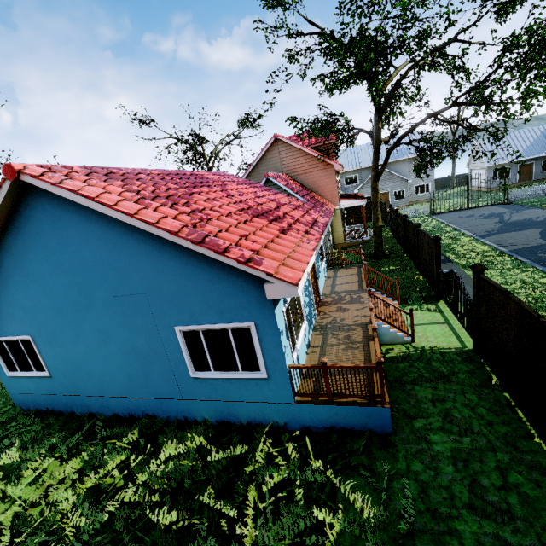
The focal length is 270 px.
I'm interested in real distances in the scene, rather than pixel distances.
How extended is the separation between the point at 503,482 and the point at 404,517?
1836mm

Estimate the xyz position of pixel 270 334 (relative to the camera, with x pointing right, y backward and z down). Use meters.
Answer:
(-0.05, -5.76, 1.31)

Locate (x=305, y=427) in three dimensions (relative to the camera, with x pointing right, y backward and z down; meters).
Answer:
(0.76, -6.34, 3.59)

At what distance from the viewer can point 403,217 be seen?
56.0 feet

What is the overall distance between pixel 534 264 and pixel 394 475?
44.4ft

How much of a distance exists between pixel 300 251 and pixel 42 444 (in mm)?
8766

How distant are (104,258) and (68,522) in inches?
214

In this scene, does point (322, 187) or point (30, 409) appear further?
point (322, 187)

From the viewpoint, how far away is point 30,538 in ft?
17.7

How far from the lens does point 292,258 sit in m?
6.04

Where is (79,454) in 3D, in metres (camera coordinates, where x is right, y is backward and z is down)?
(-5.10, -7.20, 4.78)

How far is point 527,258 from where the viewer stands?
1365 cm

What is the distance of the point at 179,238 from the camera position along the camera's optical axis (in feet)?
17.2

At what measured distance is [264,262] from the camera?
202 inches

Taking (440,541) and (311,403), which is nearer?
(440,541)

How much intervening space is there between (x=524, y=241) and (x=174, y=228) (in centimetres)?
1993

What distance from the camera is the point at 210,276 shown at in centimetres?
569

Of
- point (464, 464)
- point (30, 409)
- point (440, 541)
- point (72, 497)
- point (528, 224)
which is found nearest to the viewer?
point (440, 541)

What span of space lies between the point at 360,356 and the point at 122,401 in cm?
681

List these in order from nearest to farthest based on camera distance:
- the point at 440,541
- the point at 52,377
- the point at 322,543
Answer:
the point at 440,541 → the point at 322,543 → the point at 52,377

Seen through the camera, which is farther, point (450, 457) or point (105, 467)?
point (105, 467)

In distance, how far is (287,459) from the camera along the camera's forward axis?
5848mm

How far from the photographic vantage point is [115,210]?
17.9ft
